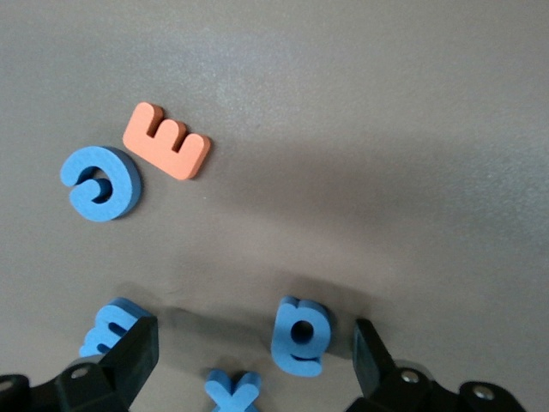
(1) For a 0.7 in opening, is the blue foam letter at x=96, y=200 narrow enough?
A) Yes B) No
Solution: B)
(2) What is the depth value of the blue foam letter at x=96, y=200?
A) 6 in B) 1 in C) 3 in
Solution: A)
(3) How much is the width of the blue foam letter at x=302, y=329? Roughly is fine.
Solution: 1 in.
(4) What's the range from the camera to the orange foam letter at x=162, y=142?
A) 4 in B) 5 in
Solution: B)
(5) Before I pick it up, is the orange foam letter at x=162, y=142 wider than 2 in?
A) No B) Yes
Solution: A)
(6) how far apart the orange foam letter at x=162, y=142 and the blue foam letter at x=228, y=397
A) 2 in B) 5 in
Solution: B)
